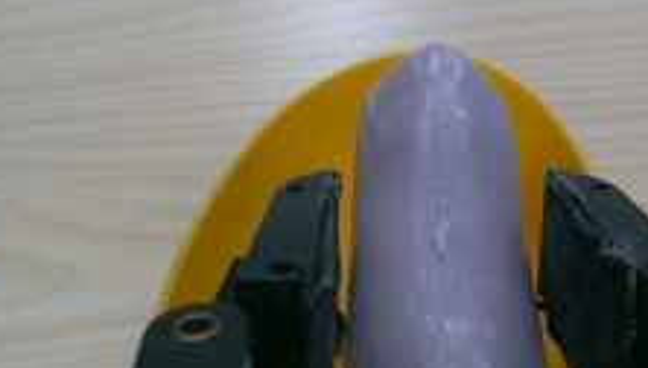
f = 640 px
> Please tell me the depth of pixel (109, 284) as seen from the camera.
About 6.9 in
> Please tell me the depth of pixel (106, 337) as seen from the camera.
About 6.5 in
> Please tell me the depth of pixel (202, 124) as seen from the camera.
About 8.4 in
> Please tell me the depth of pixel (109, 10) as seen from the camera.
About 10.0 in
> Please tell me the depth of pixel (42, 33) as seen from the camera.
About 9.6 in
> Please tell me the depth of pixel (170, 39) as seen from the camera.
About 9.5 in
